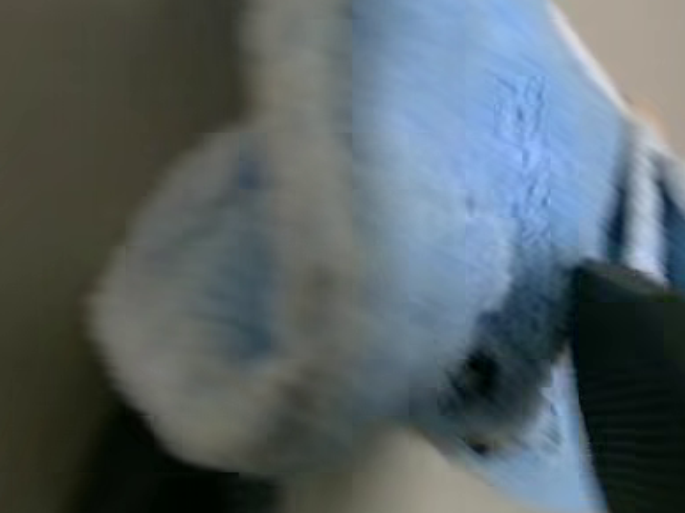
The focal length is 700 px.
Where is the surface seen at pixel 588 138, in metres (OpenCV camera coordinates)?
(0.040, -0.019, 0.111)

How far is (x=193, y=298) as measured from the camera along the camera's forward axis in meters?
0.068

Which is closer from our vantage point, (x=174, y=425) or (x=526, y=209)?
(x=174, y=425)

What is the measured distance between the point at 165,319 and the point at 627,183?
0.295 ft

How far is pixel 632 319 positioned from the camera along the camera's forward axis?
0.078 m

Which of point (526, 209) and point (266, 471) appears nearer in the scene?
point (266, 471)

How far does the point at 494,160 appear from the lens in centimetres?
8.7

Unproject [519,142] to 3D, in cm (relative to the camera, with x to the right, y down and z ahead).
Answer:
(2.4, -1.6, 9.4)

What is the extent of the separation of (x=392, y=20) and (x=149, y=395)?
0.044m

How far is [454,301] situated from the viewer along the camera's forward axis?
0.071 metres

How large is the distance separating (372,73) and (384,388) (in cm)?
3.0

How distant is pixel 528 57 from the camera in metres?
0.098

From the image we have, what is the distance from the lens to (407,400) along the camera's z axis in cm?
6.7

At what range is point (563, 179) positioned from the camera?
104mm

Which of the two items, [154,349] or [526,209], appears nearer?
[154,349]

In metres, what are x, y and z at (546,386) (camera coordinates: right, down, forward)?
(0.027, 0.017, 0.094)

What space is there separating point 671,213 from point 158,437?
4.19 inches

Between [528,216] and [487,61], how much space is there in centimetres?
2.2

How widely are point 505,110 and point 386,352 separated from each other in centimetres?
4.3

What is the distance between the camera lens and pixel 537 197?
0.318 feet

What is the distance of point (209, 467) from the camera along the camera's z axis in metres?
0.061
